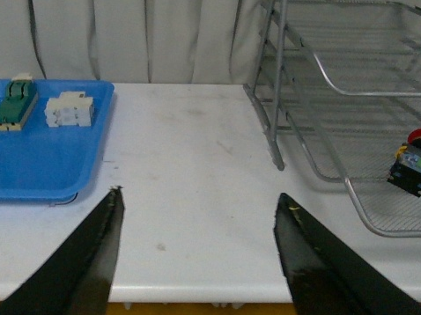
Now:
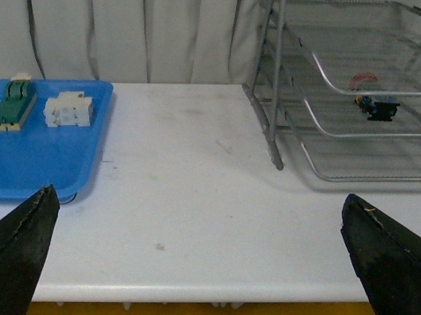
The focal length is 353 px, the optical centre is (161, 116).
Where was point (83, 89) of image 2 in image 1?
[84, 89]
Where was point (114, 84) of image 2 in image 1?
[115, 84]
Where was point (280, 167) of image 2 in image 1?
[281, 168]
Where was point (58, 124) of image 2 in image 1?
[59, 124]
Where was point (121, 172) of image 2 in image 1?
[122, 173]
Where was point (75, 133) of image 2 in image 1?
[76, 133]
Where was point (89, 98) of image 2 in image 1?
[90, 99]
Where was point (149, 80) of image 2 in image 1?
[150, 80]
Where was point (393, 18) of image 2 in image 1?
[394, 18]
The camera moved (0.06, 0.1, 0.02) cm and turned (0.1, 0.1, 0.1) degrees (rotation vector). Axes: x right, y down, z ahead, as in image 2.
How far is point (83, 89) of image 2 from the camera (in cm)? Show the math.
In image 1: (84, 89)
Lens distortion: small
Corrected for the turn = (84, 89) rotated by (-0.1, -0.1, -0.1) degrees = (83, 90)
Parallax in y = 90 - 89 = 1 px, too small to triangulate
Depth: about 70.2 cm
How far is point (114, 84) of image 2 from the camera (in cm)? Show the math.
In image 1: (115, 84)
Lens distortion: small
Corrected for the turn = (115, 84) rotated by (-0.1, -0.1, -0.1) degrees = (114, 85)
Parallax in y = 85 - 84 = 1 px, too small to triangulate
Depth: about 77.3 cm
